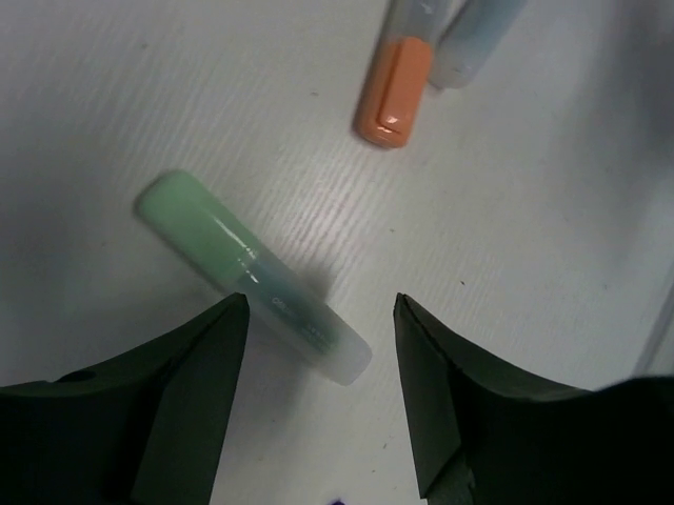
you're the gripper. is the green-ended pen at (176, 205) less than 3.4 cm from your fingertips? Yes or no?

No

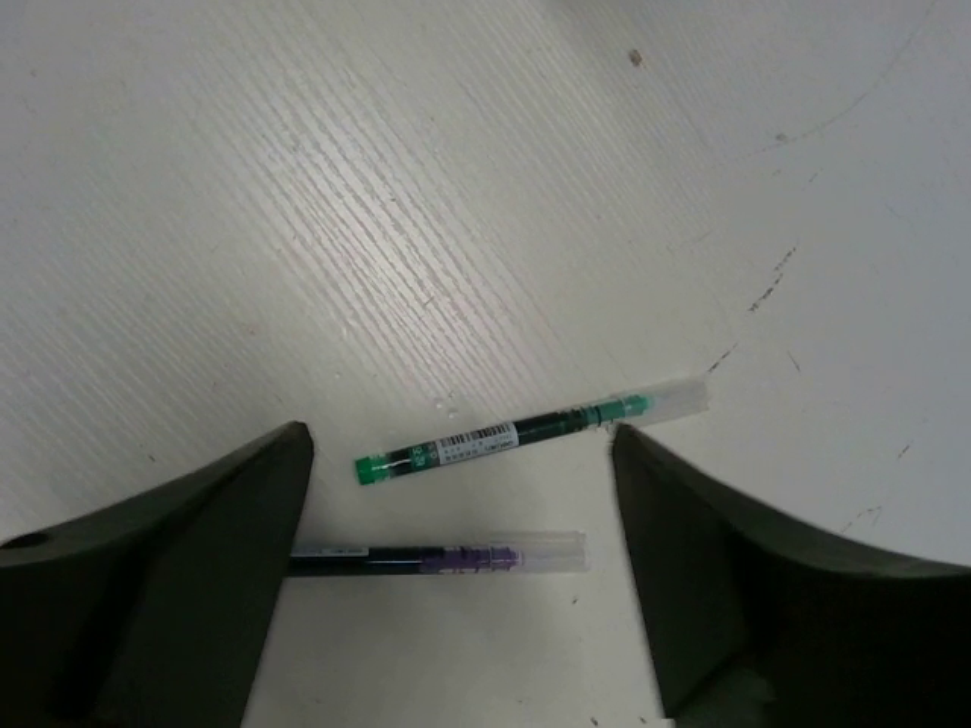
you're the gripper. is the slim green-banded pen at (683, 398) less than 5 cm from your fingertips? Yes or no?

No

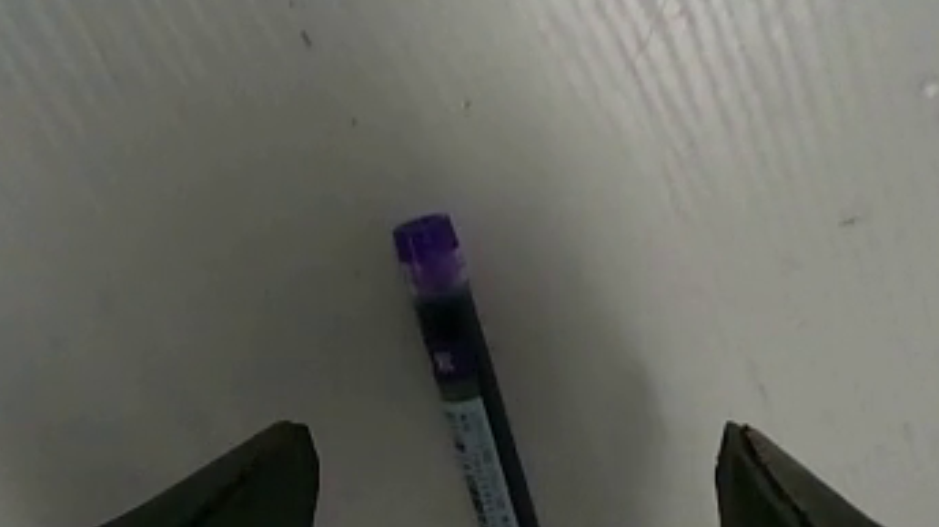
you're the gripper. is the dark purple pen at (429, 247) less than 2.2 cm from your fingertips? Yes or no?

No

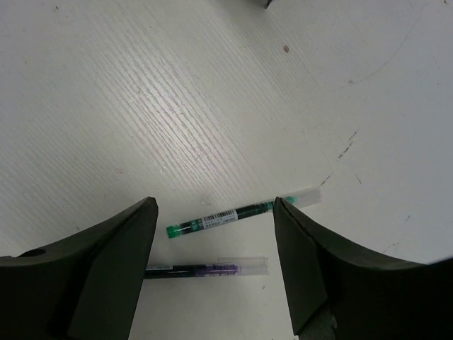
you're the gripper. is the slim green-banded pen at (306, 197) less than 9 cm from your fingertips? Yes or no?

No

